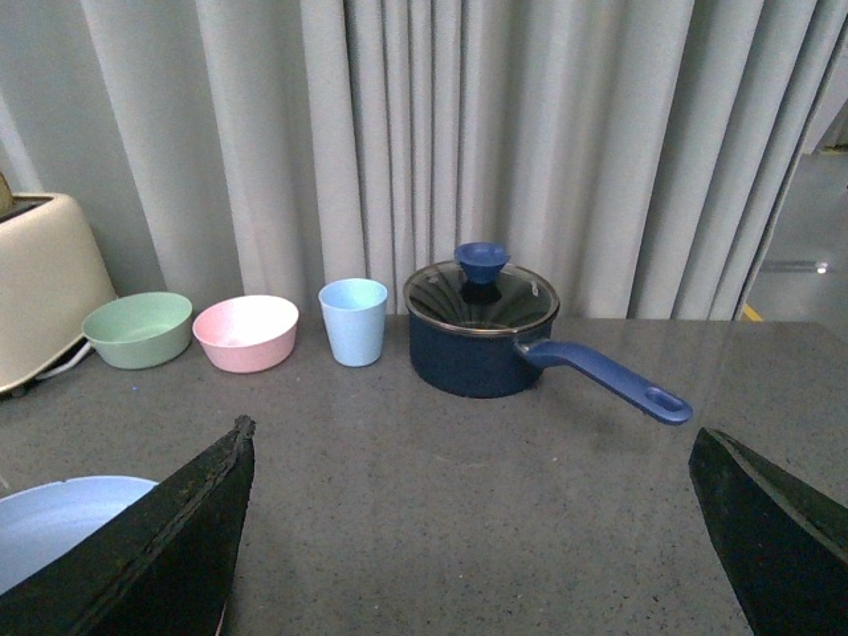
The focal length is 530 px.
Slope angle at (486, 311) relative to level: 3°
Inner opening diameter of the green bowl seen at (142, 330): 108 mm
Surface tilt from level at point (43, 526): 37°
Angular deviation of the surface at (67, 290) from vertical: 2°
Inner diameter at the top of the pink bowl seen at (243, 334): 110 mm
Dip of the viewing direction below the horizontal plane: 27°
